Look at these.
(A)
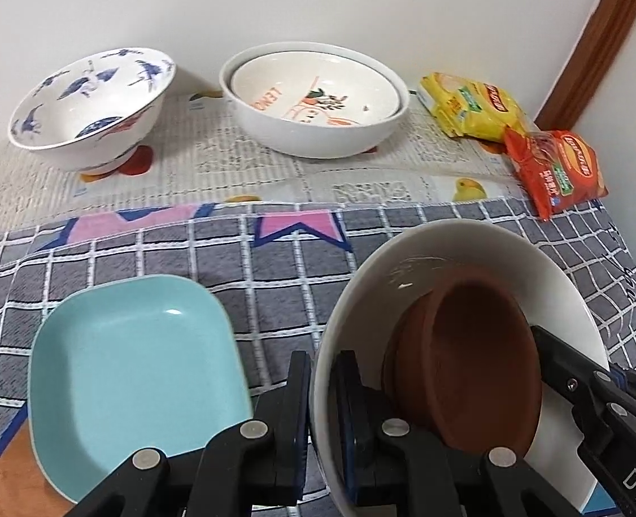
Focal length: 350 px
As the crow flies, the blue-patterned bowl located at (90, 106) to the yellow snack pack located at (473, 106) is 46.9 cm.
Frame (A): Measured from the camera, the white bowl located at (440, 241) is 11.7 cm away.
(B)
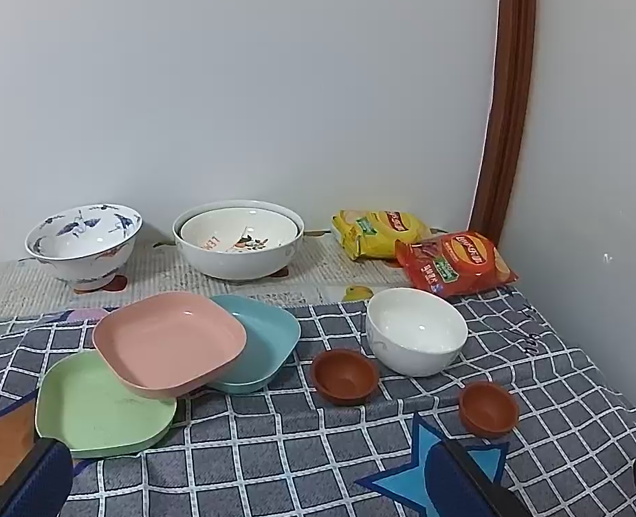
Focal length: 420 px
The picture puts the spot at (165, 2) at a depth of 53.4 cm.
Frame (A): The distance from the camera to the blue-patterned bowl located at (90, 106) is 31.3 cm.
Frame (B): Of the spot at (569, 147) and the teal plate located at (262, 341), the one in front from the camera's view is the teal plate located at (262, 341).
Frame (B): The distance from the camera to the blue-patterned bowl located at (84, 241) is 61.2 cm.
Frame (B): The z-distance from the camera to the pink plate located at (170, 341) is 42.8 cm.
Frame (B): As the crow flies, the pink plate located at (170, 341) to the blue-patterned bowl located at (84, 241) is 31.0 cm.
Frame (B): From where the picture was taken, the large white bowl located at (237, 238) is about 69.6 cm away.
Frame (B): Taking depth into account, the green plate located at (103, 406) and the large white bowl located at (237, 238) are 38.3 cm apart.
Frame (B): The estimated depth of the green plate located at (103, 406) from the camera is 36.8 cm.
